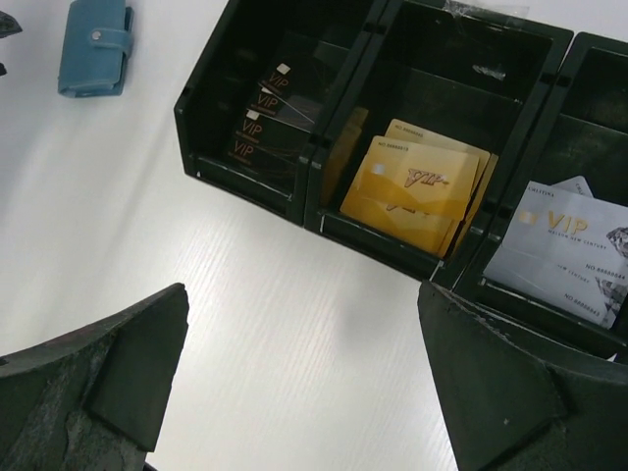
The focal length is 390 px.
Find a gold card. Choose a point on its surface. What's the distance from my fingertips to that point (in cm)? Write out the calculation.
Where the fingertips would meet: at (304, 291), depth ≈ 14.9 cm
Gold card: at (426, 179), depth ≈ 31.1 cm
Ahead = object depth - fingertip depth = 31.1 - 14.9 = 16.2 cm
Right of the fingertips ≈ 9.5 cm
Down from the fingertips ≈ -6.9 cm
Distance = sqrt(ahead^2 + right^2 + down^2) = sqrt(16.2^2 + 9.5^2 + (-6.9)^2) = 20.0 cm
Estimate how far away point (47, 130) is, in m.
0.420
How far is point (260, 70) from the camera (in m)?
0.355
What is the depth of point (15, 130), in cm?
43.1
